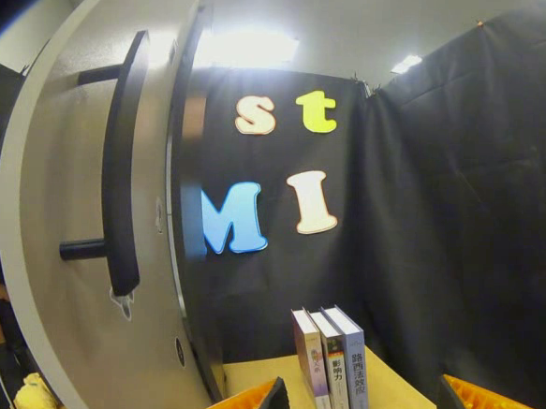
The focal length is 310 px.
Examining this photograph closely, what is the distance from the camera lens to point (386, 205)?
1.116 m

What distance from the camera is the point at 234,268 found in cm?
109.8

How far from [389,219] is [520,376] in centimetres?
80.0

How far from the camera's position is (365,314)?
43.47 inches

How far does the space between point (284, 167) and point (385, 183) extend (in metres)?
0.422

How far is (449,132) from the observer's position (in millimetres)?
838

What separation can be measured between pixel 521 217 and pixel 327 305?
0.804 meters

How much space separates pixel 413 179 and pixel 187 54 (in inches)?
35.98

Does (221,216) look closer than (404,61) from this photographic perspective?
Yes

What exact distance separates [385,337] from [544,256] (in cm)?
71.4

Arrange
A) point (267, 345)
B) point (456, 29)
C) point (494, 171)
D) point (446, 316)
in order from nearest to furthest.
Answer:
1. point (494, 171)
2. point (446, 316)
3. point (267, 345)
4. point (456, 29)

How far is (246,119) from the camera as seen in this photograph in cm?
125.6

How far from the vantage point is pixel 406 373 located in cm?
84.4

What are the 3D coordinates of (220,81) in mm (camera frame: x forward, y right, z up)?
(1275, -276, 640)

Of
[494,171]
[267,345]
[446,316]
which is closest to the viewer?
[494,171]

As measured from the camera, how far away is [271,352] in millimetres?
1029

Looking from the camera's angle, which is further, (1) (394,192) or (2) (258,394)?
(1) (394,192)

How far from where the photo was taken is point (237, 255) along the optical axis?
3.643 feet

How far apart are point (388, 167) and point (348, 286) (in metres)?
0.580

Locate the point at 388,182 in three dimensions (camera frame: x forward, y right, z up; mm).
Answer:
(1141, 459, 112)

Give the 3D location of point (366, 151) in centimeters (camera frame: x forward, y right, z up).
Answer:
(126.6, 40.2, 27.8)

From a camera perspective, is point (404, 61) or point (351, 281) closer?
point (351, 281)

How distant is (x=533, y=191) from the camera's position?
52.1 centimetres
